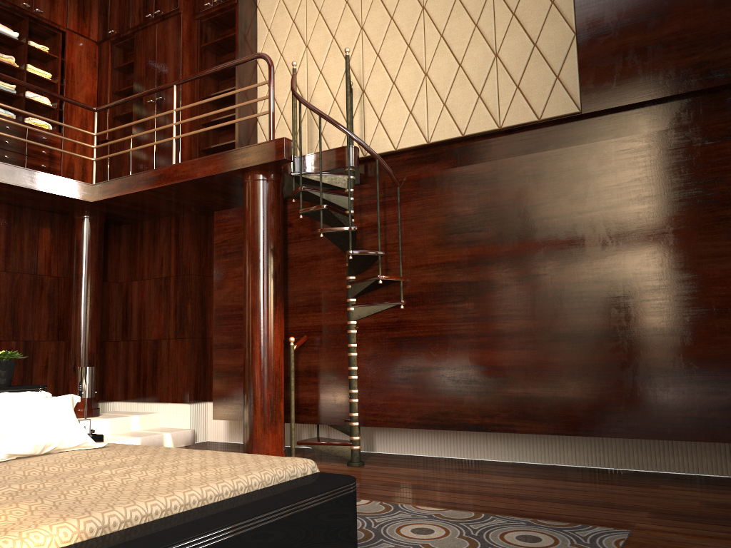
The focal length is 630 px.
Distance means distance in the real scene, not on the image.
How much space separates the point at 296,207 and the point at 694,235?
2855mm

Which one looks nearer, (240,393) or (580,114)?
(580,114)

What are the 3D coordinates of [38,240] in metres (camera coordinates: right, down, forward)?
(-3.05, -0.31, 5.90)

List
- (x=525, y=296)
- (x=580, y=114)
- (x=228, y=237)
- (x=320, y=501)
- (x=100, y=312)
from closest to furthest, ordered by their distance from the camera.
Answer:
(x=320, y=501) → (x=525, y=296) → (x=580, y=114) → (x=228, y=237) → (x=100, y=312)

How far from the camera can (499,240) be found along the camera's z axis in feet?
13.7

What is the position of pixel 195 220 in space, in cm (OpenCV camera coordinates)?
(-166, -53, 619)

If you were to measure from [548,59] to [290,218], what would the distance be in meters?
2.31

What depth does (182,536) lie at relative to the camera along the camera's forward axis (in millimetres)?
1684

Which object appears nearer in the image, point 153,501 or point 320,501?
point 153,501

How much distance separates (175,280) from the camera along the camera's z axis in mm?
6160

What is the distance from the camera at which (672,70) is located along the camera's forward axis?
427 cm

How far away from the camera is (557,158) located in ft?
13.2

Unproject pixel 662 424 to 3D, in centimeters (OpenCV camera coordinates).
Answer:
(168, 85, 357)

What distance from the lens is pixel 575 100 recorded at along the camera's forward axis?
15.0ft

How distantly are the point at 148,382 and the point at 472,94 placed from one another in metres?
4.06

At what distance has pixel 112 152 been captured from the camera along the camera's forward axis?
258 inches

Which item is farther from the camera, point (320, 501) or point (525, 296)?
point (525, 296)

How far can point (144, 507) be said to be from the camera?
186cm

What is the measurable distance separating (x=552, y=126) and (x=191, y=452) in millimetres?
3460

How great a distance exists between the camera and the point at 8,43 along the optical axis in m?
6.16

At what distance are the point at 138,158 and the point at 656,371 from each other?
16.7 ft

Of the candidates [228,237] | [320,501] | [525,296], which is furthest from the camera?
[228,237]

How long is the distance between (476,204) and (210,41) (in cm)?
370
